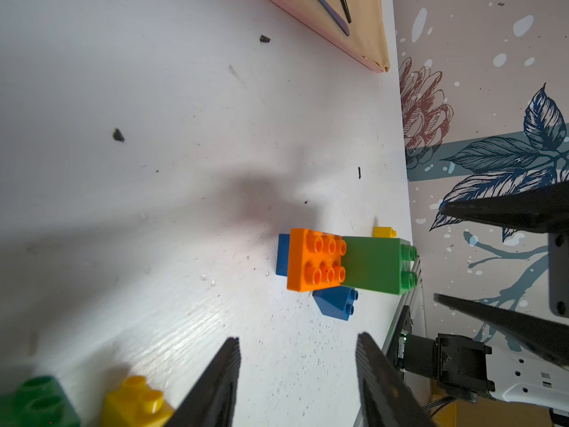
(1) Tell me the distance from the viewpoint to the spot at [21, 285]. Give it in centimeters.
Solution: 9.1cm
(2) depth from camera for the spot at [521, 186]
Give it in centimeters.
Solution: 53.9cm
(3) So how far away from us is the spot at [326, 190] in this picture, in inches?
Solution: 10.5in
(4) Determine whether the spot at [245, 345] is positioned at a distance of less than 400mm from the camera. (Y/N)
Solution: Y
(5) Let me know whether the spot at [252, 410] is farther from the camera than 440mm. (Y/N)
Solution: N
